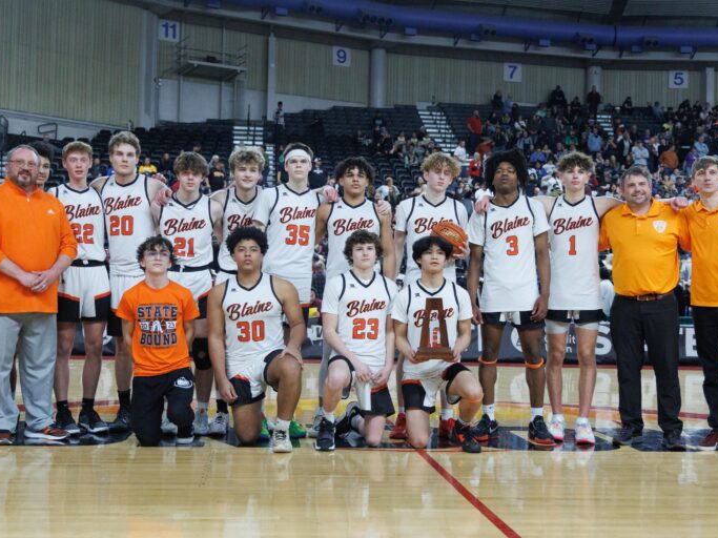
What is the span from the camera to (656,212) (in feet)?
20.3

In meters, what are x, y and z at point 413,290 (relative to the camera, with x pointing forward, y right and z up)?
(6.15, 0.39, -0.15)

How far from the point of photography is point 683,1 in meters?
28.6

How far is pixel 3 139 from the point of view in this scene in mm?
19728

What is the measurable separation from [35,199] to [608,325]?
838 cm

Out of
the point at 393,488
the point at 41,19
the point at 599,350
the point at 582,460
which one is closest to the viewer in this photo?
the point at 393,488

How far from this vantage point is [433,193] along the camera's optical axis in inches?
261

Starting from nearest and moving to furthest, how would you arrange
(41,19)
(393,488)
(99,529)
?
(99,529) → (393,488) → (41,19)

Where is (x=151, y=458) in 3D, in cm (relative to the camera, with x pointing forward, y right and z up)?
(540, -129, -118)

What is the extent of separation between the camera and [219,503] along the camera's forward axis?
14.1 ft

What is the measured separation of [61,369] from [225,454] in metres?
1.58

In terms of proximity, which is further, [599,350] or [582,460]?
[599,350]

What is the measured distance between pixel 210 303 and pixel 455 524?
269cm

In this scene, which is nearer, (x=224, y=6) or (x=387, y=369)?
(x=387, y=369)

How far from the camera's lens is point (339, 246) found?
660cm

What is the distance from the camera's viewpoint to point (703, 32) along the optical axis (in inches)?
1129

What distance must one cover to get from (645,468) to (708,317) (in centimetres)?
132

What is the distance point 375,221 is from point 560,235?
138 centimetres

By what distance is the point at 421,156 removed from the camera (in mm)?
22855

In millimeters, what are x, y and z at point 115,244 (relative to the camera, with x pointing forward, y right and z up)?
(6521, -1830, 185)

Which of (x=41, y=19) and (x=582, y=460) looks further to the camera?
(x=41, y=19)

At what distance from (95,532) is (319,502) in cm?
111

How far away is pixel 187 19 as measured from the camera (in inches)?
1021
